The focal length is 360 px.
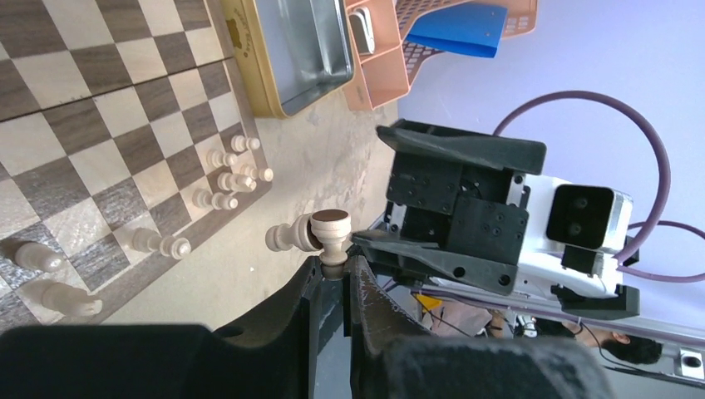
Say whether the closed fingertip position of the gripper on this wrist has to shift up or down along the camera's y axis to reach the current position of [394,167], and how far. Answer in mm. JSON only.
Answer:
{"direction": "up", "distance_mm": 51}

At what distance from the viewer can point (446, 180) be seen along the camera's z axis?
254 mm

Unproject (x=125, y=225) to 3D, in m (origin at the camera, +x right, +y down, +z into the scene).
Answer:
(-0.172, 0.017, 0.261)

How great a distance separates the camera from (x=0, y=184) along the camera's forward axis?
0.648ft

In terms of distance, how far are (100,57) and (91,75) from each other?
14mm

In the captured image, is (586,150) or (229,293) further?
(586,150)

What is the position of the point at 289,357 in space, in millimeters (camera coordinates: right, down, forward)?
(-12, 28, 65)

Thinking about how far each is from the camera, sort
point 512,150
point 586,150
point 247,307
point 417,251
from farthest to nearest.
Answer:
point 586,150, point 247,307, point 512,150, point 417,251

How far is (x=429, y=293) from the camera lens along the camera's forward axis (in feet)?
3.303

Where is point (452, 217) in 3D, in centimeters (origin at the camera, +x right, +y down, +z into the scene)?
(6.7, 1.0, 25.3)

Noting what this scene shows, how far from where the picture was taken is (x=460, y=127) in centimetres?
82.2

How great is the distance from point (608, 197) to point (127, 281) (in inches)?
13.46

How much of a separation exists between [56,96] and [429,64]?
720 mm

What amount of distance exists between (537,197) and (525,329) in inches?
29.71

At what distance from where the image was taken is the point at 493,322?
1.010m

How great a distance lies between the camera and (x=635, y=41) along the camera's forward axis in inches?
25.00

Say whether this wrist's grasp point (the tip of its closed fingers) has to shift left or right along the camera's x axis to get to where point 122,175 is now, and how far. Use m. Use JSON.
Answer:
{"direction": "left", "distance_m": 0.162}

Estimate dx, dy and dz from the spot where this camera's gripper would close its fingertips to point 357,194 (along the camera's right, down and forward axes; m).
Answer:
(0.006, -0.042, 0.524)

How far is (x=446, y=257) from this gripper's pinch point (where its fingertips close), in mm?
96

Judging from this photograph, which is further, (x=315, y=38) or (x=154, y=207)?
(x=315, y=38)

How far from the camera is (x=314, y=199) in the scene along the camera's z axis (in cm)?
54.0

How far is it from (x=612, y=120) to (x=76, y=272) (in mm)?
851

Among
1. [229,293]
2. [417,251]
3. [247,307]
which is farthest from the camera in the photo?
[247,307]

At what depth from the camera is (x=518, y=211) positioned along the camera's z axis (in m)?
0.244

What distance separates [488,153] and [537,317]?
761mm

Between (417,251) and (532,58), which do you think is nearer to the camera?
(417,251)

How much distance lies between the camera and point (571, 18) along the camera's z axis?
0.661 metres
